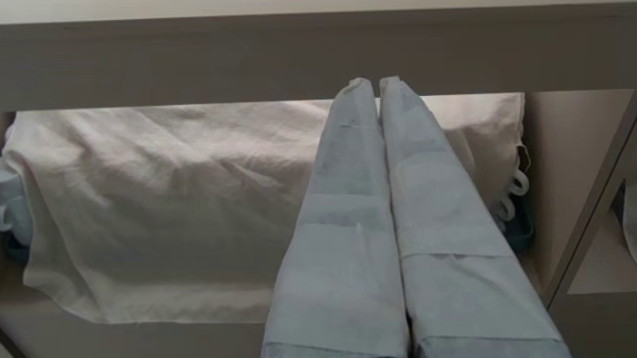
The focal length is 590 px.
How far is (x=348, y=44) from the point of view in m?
0.516

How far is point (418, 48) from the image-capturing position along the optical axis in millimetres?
519

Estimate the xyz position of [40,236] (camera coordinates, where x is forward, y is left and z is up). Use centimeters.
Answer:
(86.8, 40.6, -8.2)

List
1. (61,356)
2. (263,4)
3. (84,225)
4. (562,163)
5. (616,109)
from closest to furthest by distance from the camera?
1. (263,4)
2. (616,109)
3. (562,163)
4. (84,225)
5. (61,356)

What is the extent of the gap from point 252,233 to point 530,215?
16.08 inches

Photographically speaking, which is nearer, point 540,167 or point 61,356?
point 540,167

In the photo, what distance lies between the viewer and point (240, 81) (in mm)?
546

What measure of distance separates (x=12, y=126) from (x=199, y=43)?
0.522 m

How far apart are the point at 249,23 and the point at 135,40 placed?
4.01 inches

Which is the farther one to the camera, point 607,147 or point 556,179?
point 556,179

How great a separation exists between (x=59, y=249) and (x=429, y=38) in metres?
0.646

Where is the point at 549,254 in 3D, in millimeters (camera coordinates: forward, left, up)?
(840, -325, -106)

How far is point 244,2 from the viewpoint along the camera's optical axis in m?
0.505

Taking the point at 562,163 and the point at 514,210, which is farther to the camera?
the point at 514,210

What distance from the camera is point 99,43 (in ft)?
1.672

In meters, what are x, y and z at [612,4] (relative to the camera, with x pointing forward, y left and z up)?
(0.489, -0.250, 0.149)

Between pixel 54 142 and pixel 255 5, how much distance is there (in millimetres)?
486

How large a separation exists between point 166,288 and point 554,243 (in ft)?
1.847

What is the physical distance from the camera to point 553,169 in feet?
2.620

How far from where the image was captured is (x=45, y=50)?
515mm

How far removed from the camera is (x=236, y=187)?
0.833 metres

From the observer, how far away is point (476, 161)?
80.7 cm

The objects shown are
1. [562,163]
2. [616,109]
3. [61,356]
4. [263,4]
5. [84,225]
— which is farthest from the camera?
[61,356]
